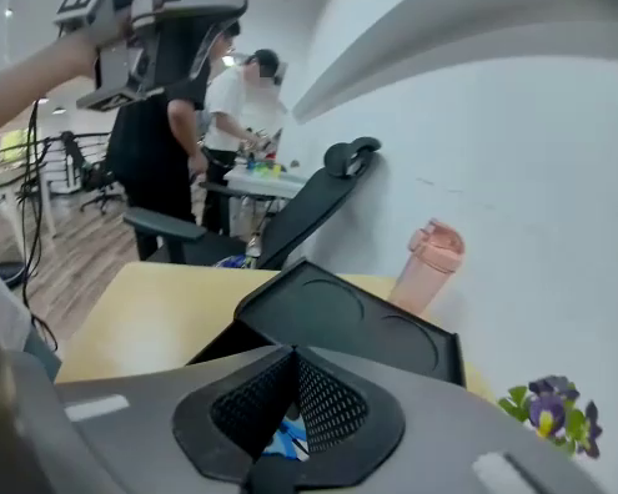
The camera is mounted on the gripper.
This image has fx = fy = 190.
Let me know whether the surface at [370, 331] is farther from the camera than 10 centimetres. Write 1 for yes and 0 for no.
1

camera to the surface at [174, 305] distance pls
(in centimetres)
22.2

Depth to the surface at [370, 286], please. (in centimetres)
41.6

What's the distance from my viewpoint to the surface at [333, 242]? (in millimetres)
923

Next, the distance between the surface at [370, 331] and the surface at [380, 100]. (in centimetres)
87.4

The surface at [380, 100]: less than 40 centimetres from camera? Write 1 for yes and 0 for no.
0

